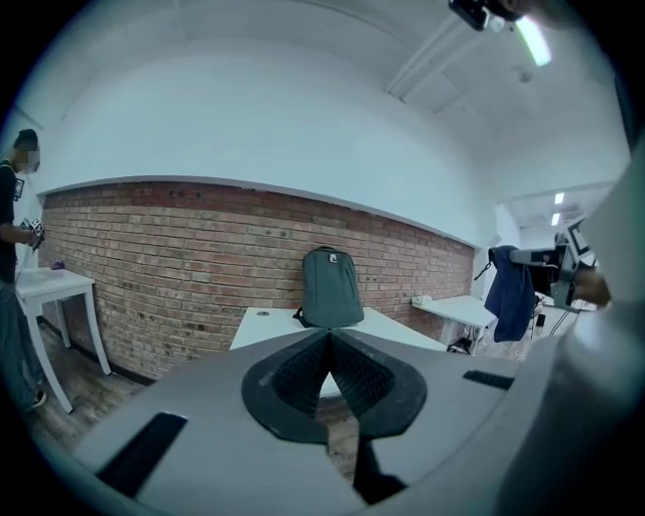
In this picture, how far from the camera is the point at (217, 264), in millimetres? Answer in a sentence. From the viewpoint of this photo, the point at (217, 264) is 733 millimetres away.
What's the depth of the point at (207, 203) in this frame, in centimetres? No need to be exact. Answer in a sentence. The distance from the camera to the point at (207, 203) is 71 centimetres.
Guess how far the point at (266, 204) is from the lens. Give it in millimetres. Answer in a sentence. Looking through the camera, the point at (266, 204) is about 821 millimetres away.
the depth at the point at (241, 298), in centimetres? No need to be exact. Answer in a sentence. In camera coordinates, the point at (241, 298) has a depth of 77 centimetres.
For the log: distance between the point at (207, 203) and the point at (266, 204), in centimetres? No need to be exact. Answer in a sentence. The estimated distance from the point at (266, 204) to the point at (207, 203) is 35 centimetres.
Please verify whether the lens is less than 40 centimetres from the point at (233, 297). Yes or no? no
